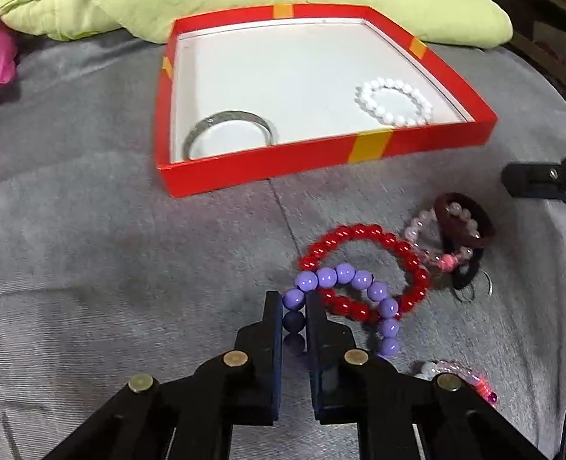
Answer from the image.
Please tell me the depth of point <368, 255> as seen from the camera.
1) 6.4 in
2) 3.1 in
1) 6.4 in
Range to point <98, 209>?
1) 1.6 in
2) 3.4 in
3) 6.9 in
3) 6.9 in
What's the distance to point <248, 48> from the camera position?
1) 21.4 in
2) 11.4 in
2) 11.4 in
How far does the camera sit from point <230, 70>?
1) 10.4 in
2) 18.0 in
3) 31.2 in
1) 10.4 in
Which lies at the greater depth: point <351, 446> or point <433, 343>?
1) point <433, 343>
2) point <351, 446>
1) point <433, 343>
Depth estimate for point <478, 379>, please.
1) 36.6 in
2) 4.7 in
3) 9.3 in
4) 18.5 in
2) 4.7 in
